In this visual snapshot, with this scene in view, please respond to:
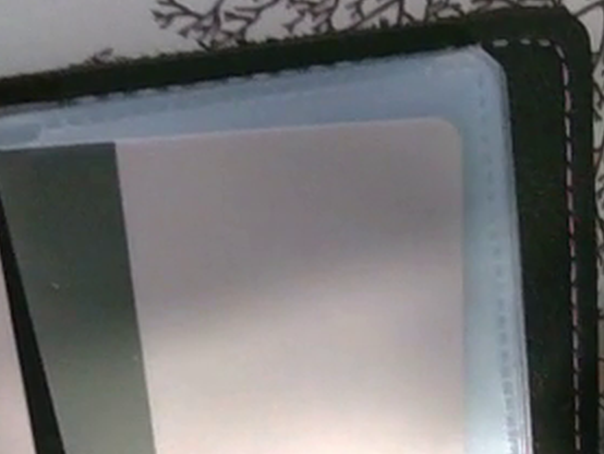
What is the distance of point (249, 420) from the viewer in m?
0.107

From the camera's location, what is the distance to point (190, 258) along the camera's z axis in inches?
4.03

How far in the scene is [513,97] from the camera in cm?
10.8

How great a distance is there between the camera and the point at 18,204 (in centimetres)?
9.8

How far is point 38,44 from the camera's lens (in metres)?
0.103

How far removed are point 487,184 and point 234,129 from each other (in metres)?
0.030

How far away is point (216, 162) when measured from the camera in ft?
0.331

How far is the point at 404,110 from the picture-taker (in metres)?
0.105

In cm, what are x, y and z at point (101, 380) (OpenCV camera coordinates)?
(-2.2, 1.7, 10.3)

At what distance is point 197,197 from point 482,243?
34 millimetres

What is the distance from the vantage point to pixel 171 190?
10.1 centimetres

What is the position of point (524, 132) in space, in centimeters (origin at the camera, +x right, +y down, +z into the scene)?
(2.6, -1.1, 10.9)

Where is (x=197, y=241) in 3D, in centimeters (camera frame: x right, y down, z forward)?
(-1.1, 0.2, 10.2)

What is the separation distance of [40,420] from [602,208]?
71 millimetres

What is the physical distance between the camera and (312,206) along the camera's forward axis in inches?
4.08
